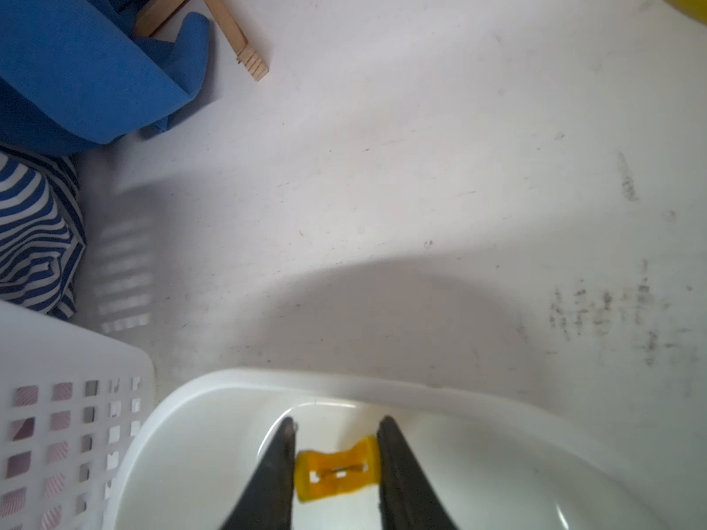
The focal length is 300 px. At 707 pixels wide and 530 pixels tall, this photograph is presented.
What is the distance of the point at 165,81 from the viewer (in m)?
0.17

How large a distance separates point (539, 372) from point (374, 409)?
7.0cm

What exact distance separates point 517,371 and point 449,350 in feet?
0.09

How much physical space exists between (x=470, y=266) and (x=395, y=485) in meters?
0.10

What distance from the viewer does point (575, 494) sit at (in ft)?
0.37

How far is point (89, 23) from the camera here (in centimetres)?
13.9

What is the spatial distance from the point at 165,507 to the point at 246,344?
7.3cm

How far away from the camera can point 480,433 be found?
0.12m

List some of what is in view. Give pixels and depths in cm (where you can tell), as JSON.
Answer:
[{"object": "blurred yellow clothespin", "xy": [338, 472]}, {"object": "white tub", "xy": [229, 380], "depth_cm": 9.2}]

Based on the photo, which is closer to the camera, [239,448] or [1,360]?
[1,360]

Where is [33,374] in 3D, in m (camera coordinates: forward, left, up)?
(0.109, 0.126, -0.040)

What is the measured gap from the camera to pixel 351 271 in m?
0.16

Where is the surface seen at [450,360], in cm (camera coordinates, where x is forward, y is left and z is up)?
(13.7, -4.3, -4.0)

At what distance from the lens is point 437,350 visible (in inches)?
5.47

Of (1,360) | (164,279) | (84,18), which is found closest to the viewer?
(1,360)

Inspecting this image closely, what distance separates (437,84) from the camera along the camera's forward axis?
0.17 m

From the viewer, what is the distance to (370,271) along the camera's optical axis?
0.15 m

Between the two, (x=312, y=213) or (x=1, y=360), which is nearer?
(x=1, y=360)
